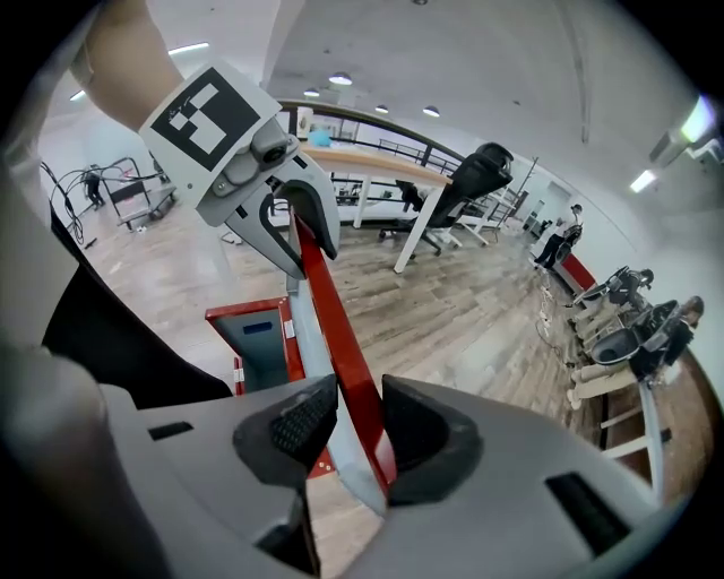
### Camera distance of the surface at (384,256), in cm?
146.7cm

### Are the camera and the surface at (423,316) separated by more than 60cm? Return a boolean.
true

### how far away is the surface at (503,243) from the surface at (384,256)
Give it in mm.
3188mm

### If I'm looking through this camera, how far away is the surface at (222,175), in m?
0.098m

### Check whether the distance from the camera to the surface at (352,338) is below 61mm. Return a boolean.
false

